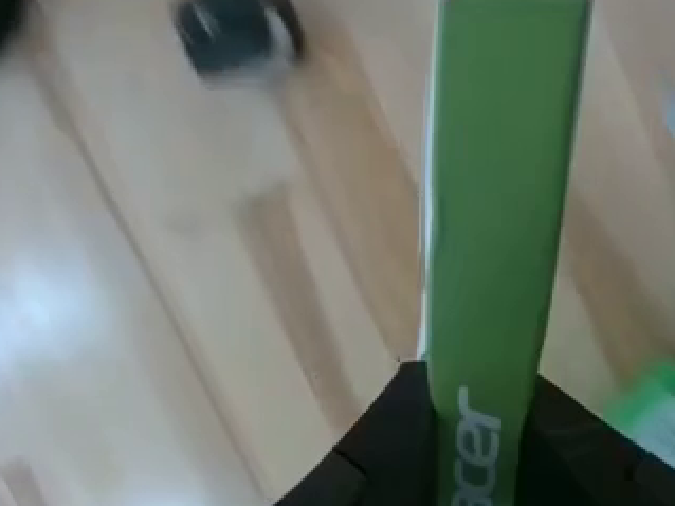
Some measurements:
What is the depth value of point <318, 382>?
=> 32.6 cm.
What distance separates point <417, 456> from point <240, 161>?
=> 25.3 cm.
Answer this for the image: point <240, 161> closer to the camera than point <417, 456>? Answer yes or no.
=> No.
